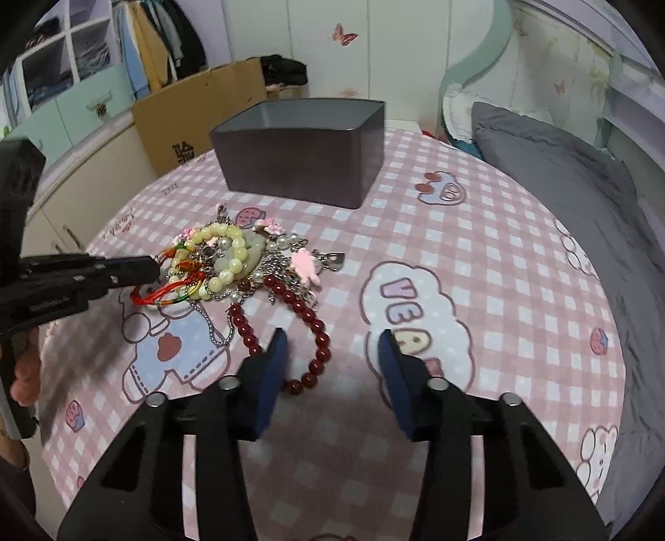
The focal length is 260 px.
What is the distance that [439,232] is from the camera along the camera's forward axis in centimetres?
17.8

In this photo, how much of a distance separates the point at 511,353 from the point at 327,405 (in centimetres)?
10.6

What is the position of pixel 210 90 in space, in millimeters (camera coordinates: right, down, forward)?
(-353, -531, 555)

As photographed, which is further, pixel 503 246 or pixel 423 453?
pixel 503 246

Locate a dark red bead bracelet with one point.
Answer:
[320, 338]

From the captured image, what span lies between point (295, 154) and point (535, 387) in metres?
0.223

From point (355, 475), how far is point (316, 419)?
0.034 meters

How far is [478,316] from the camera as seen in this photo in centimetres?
13.3

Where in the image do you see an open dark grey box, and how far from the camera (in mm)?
(299, 167), 187 mm

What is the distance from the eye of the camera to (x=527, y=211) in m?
0.192

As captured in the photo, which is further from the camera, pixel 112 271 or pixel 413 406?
pixel 112 271

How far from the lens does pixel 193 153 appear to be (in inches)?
29.58

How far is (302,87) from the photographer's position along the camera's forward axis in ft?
3.651

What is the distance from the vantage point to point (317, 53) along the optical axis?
37.40 inches

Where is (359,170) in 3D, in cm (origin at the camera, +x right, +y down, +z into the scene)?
(2.1, -7.4, 17.7)

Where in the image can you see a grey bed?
(561, 200)

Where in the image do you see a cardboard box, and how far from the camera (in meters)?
(187, 108), 0.604 meters

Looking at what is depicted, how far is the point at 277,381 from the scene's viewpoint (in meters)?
0.097

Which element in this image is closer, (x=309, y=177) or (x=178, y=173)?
(x=309, y=177)

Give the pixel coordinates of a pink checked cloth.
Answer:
(520, 291)

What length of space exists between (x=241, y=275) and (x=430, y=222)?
0.142 m

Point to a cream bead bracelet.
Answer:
[233,255]

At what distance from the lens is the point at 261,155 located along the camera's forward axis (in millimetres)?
189
